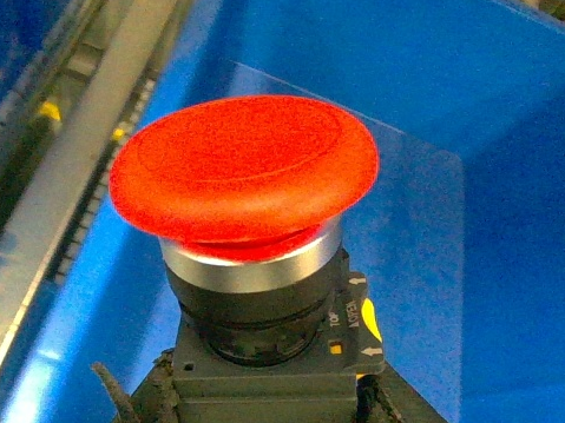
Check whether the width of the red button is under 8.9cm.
Yes

